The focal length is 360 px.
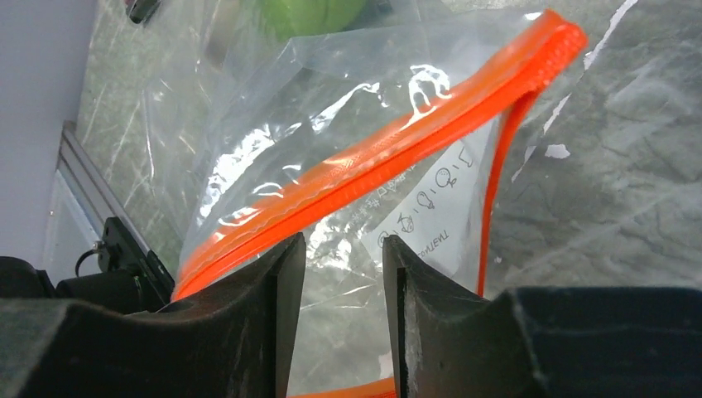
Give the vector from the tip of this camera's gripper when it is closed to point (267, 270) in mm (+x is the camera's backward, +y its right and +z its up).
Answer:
(49, -19, -2)

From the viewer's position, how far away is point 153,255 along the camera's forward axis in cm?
35.8

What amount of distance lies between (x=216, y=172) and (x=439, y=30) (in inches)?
7.83

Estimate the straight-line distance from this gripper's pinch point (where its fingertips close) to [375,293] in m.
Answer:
0.068

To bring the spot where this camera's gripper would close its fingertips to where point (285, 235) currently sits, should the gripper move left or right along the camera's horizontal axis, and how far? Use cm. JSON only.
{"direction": "left", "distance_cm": 2.3}

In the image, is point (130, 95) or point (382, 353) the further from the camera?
point (130, 95)

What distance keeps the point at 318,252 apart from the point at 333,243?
14mm

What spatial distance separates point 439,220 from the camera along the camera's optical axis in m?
0.179

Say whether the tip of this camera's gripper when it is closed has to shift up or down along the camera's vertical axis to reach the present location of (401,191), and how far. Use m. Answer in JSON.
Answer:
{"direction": "up", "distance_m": 0.021}

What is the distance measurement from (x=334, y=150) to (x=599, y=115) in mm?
135

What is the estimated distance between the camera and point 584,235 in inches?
5.69

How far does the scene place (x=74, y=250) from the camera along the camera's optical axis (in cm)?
48.2

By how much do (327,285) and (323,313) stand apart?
0.73 inches

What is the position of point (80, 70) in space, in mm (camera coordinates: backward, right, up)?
(-457, -356, 162)

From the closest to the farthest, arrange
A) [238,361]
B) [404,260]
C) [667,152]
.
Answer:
[238,361] < [404,260] < [667,152]

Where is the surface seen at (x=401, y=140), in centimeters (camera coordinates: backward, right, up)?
(-13.2, 1.6, 2.1)

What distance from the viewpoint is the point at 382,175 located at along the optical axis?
5.26 inches

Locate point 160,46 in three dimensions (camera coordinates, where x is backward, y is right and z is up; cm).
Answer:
(-33.6, -18.6, 14.3)

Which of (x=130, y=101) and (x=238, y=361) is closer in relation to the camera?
(x=238, y=361)

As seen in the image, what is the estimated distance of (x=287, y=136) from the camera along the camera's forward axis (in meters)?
0.240

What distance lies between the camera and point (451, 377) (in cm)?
5.4

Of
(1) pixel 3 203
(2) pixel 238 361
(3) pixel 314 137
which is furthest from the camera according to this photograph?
(1) pixel 3 203

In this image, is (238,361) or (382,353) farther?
(382,353)

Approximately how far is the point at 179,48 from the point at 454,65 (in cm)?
26.0

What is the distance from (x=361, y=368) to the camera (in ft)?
0.697

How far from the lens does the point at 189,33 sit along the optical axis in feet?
1.006

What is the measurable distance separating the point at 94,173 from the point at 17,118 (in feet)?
0.414
